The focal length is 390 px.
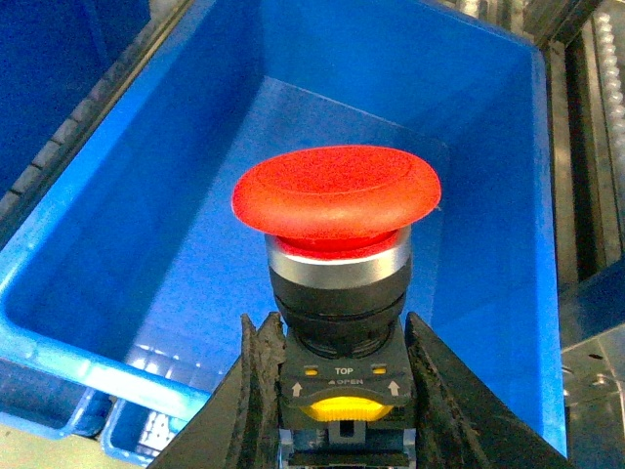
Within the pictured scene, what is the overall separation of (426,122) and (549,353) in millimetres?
382

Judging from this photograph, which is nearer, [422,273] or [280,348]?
[280,348]

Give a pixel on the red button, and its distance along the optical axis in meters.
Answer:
(337, 191), 0.069 meters

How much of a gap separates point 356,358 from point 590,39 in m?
0.970

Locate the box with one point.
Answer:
(147, 205)

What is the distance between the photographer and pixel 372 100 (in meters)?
0.549

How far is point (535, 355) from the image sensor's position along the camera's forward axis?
259mm

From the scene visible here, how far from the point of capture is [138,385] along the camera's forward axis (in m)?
0.196

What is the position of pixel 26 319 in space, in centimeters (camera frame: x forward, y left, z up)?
(22.1, 16.4, -4.6)

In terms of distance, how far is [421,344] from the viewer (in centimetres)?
8.0

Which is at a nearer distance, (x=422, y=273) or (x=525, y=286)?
(x=525, y=286)

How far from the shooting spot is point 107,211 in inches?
10.90

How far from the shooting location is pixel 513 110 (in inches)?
16.65

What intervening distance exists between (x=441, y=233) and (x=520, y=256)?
0.178m

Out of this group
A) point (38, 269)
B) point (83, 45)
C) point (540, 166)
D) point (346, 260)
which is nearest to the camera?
point (346, 260)

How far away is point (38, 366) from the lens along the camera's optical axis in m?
0.190

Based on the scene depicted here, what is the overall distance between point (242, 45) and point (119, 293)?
1.050 ft

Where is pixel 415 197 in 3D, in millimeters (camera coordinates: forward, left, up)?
(69, -18, 7)

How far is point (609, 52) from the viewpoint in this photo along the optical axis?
75.9cm
